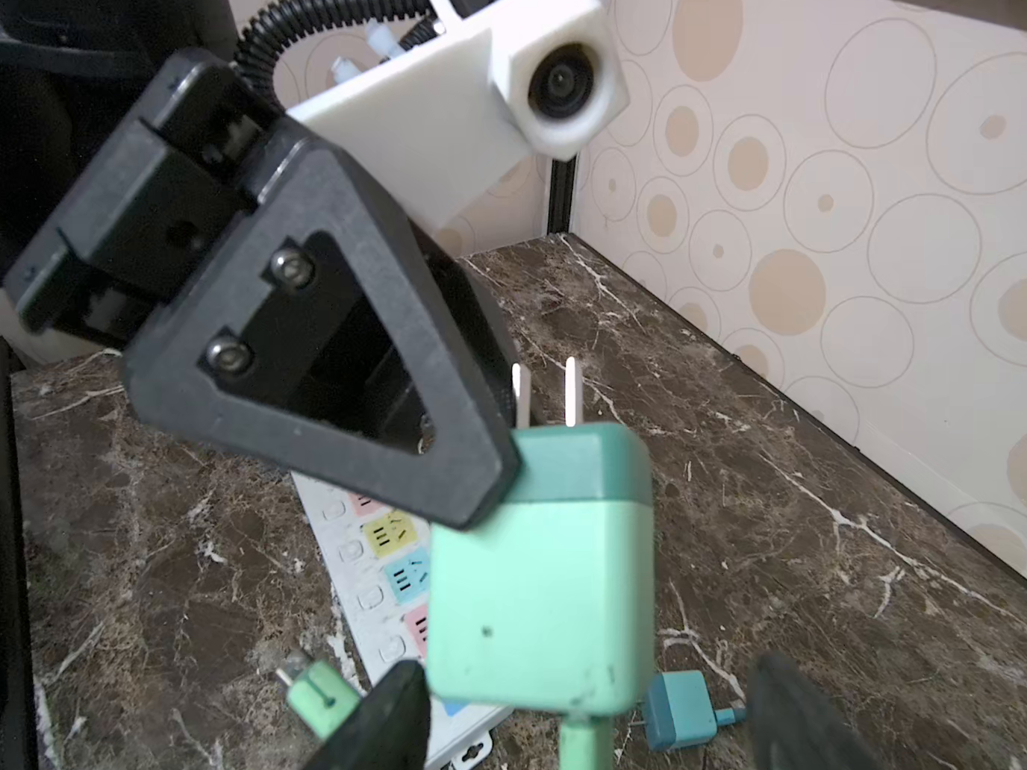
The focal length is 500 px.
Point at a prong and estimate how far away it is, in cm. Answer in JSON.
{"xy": [519, 370], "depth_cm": 13.3}
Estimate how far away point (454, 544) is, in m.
0.092
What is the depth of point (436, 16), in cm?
12.9
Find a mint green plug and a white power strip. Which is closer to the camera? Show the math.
Mint green plug: at (543, 581), depth ≈ 8.8 cm
White power strip: at (369, 538), depth ≈ 40.0 cm
Comparison: 8.8 < 40.0
Closer: mint green plug
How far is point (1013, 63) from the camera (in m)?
0.415
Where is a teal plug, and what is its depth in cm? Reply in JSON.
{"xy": [683, 721], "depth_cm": 34.5}
